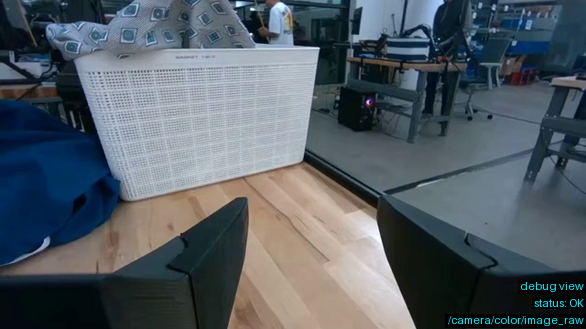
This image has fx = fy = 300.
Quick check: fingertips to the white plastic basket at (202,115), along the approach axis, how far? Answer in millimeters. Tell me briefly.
Roughly 348 mm ahead of the tips.
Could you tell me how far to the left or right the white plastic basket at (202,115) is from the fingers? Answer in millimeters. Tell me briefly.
Approximately 145 mm to the left.
